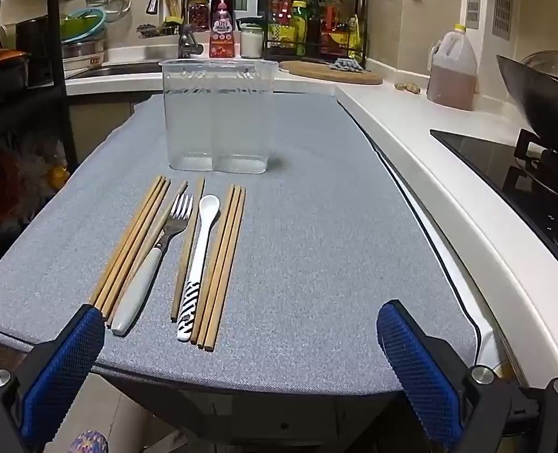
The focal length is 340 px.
Operator: Given the surface at [92, 256] and the surface at [129, 43], return the one closer to the camera.
Robot: Going with the surface at [92, 256].
Operator: The surface at [413, 223] vs the surface at [324, 356]: is the first one farther from the camera?
Robot: Yep
Operator: Which has the lower depth value, the surface at [129, 296] or the surface at [441, 64]?
Robot: The surface at [129, 296] is closer.
Operator: Let me know whether the surface at [119, 30] is farther from the camera than 88 cm.
Robot: Yep
Operator: Length of the straight line joining the surface at [129, 296] and the surface at [324, 356]?
Robot: The distance is about 16.1 cm.
Operator: Please compute the straight-line distance between the surface at [92, 256] and the surface at [119, 30].
Robot: My estimate is 136.8 cm.
Operator: Distance from the surface at [441, 64] to the surface at [129, 43]?
Robot: It's about 125.9 cm.
